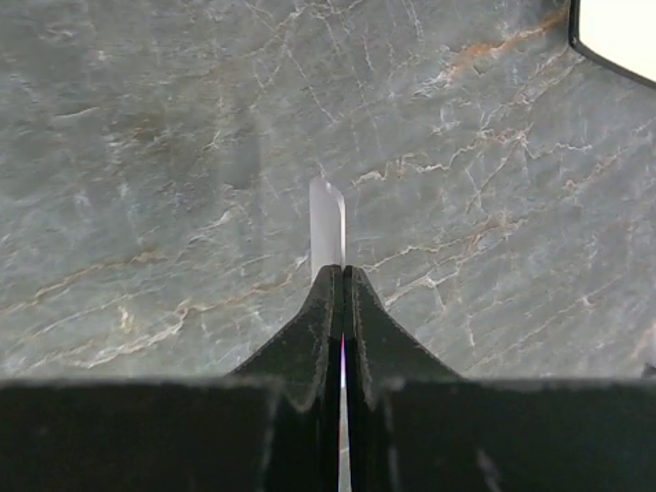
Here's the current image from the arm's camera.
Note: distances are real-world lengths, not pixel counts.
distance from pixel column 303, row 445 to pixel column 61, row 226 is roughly 13.9 cm
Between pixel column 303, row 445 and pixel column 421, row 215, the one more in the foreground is pixel column 303, row 445.
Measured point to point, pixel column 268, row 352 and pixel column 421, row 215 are 15.5 cm apart.
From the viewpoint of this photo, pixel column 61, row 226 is 16.1 cm away.
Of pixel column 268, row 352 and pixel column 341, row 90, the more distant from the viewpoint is pixel column 341, row 90.
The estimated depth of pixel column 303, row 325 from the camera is 10.4 cm.
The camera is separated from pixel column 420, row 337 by 26.7 cm.
